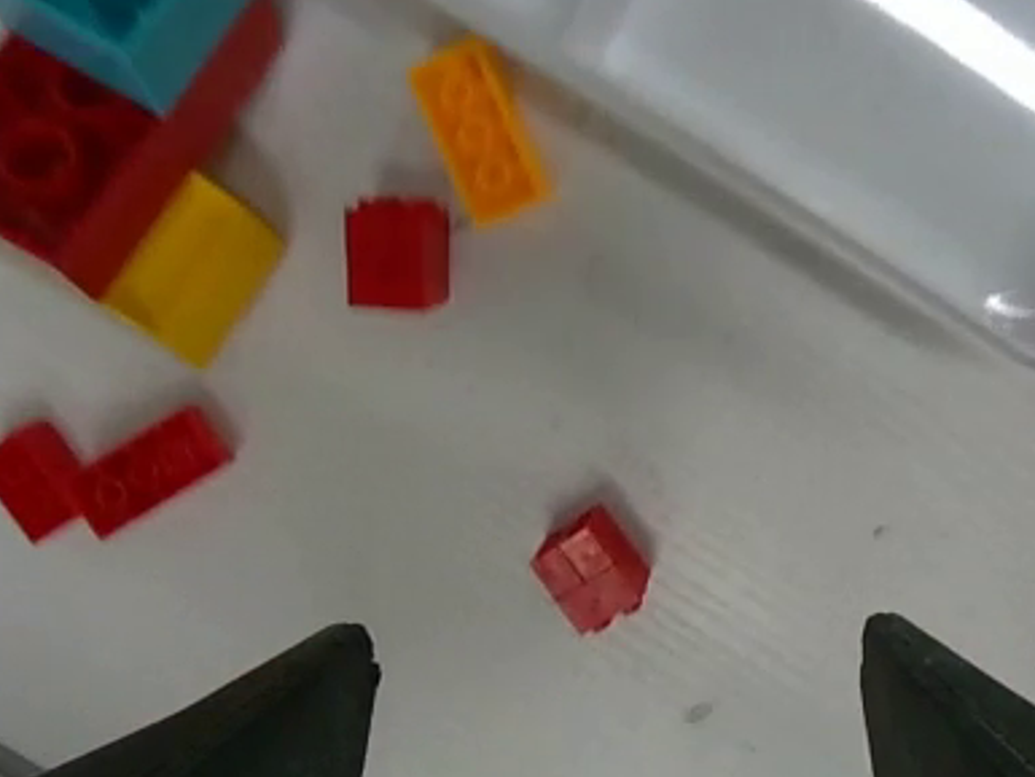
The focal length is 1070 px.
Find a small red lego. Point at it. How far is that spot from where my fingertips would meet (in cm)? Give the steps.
Where the fingertips would meet: pixel (615, 643), depth ~ 14.9 cm
Small red lego: pixel (590, 565), depth ~ 22.0 cm
Forward = object depth - fingertip depth = 22.0 - 14.9 = 7.1 cm
Right of the fingertips ~ -0.8 cm
Down from the fingertips ~ -0.7 cm
Straight-line distance = sqrt(forward**2 + right**2 + down**2) = sqrt(7.1**2 + (-0.8)**2 + (-0.7)**2) = 7.2 cm
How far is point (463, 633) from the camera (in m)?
0.24
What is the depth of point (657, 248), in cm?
21.1
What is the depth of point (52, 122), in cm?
18.3
